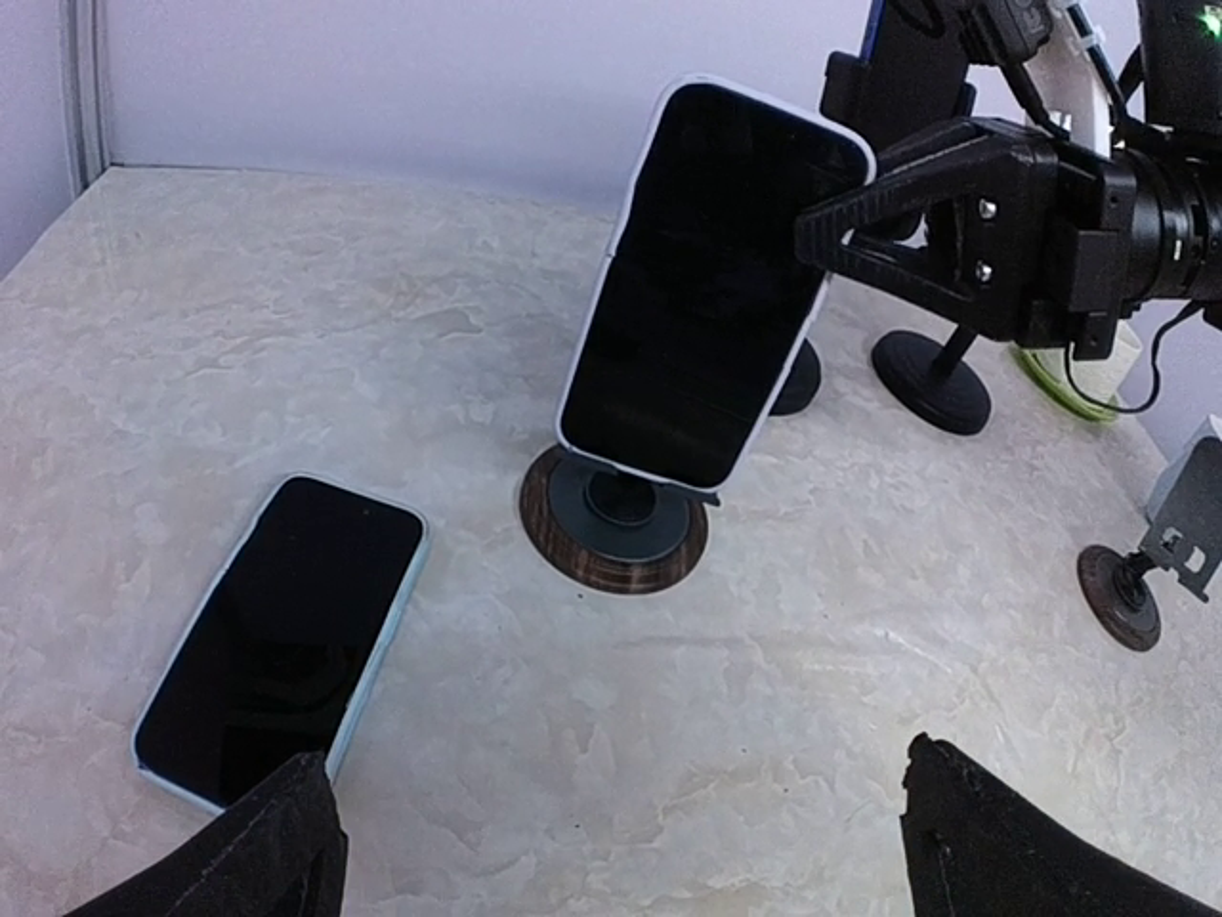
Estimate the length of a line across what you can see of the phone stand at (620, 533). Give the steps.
Real size ≈ 8.9 cm
Edges: (519, 497), (695, 561)
Size in the image = √((695 - 519)² + (561 - 497)²) = 187 px
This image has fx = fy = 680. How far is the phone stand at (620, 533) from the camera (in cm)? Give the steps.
Depth = focal length · real size / size in the image = 680 · 8.9 / 187 = 32.4 cm
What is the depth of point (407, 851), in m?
0.200
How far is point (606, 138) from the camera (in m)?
0.545
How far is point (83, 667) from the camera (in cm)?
20.0
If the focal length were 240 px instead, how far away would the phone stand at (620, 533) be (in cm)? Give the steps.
Depth = focal length · real size / size in the image = 240 · 8.9 / 187 = 11.4 cm
